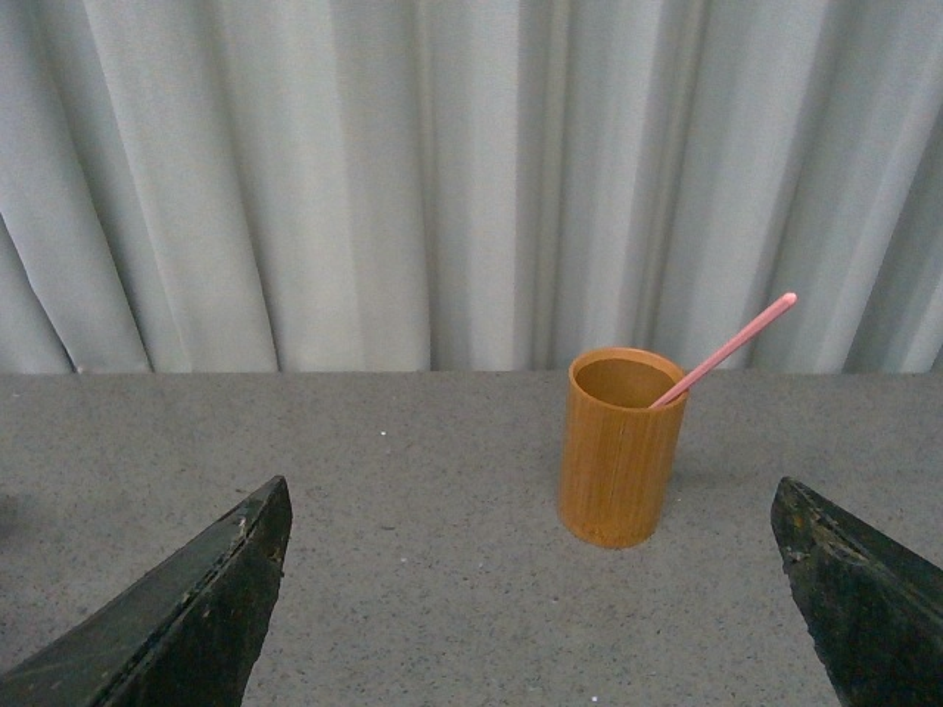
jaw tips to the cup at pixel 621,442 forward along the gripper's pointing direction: 23.1 cm
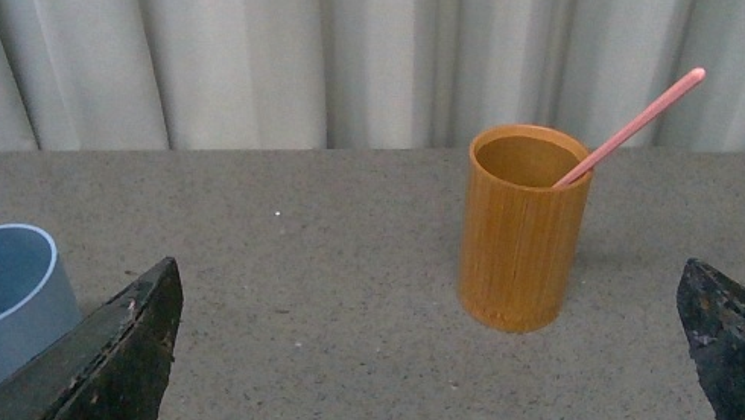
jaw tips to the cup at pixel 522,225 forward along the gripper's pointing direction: 23.1 cm
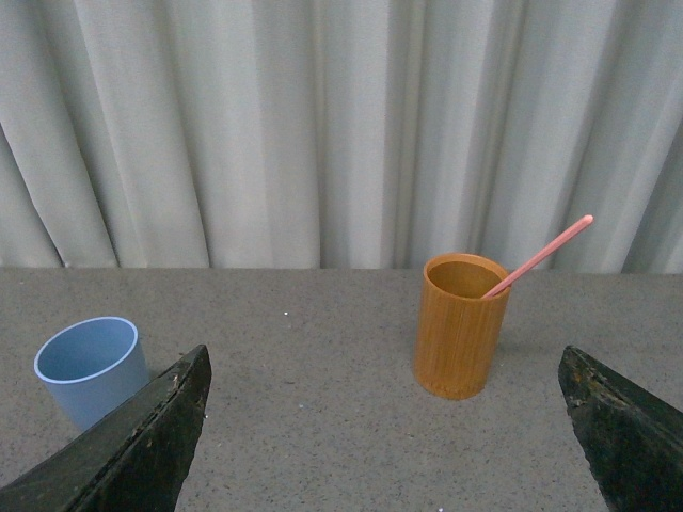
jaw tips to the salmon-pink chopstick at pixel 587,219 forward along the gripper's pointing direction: 19.4 cm
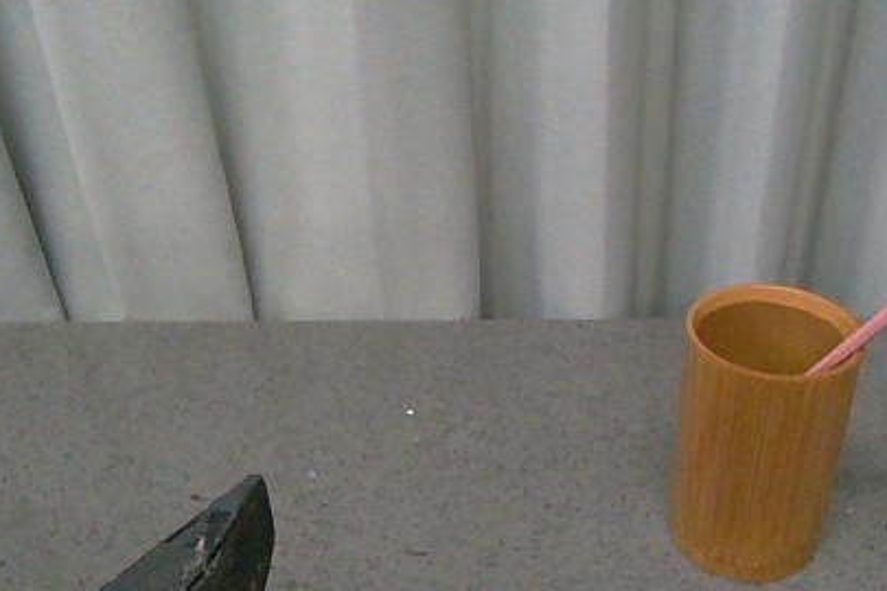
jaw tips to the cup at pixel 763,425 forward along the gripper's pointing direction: 23.1 cm
